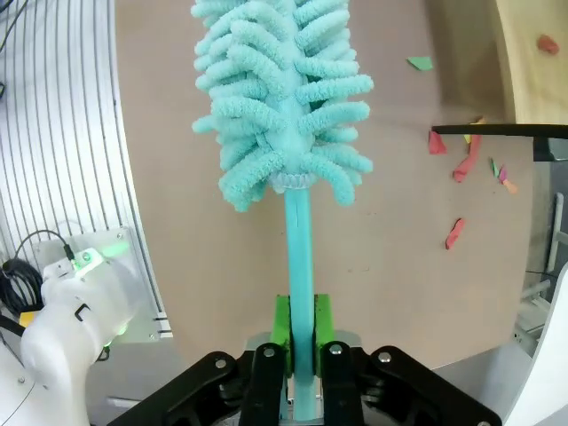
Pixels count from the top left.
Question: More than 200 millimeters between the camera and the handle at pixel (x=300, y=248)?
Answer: no

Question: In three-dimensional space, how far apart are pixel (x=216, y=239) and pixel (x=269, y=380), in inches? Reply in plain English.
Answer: The segment joining pixel (x=216, y=239) and pixel (x=269, y=380) has a length of 12.6 inches.

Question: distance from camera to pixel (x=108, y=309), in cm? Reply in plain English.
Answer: Pixel (x=108, y=309) lies at roughly 45.4 centimeters from the camera.

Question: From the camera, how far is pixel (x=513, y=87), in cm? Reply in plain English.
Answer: The z-distance from the camera to pixel (x=513, y=87) is 21.4 centimeters.

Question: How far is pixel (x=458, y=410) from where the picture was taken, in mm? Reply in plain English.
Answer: Pixel (x=458, y=410) sits 69 millimeters from the camera.

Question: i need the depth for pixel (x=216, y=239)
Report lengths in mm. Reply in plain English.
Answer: The range from the camera to pixel (x=216, y=239) is 399 millimeters.

